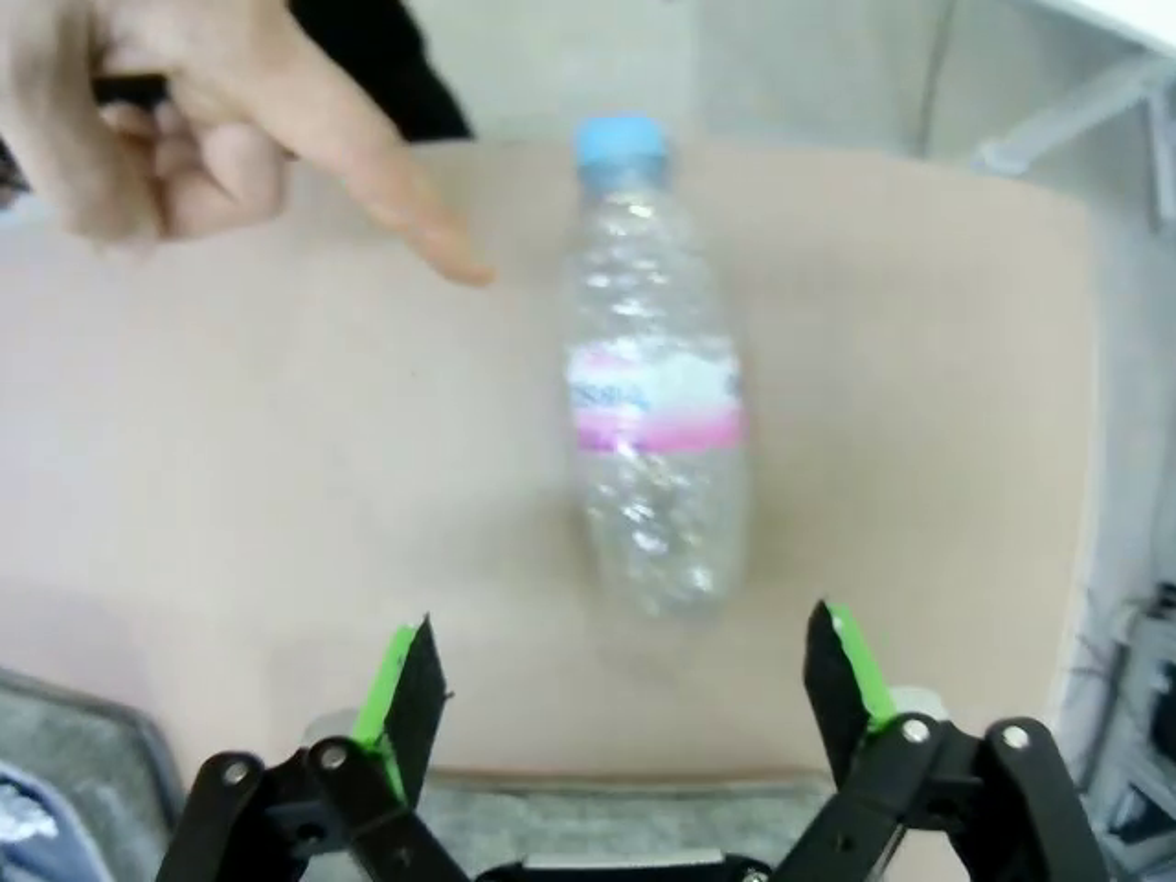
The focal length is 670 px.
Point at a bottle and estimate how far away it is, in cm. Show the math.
Location: (658, 423)
Opposite edges: (566, 373), (736, 356)
Size in the image = √((736 − 566)² + (373 − 356)²) = 171 px
True size ≈ 5.7 cm
Distance from the camera = focal length × true size / size in the image = 670 × 5.7 / 171 = 22.3 cm
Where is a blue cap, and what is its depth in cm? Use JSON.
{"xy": [607, 138], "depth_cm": 21.3}
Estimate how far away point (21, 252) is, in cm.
27.1
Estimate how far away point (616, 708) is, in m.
0.269
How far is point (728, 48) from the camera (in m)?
1.059
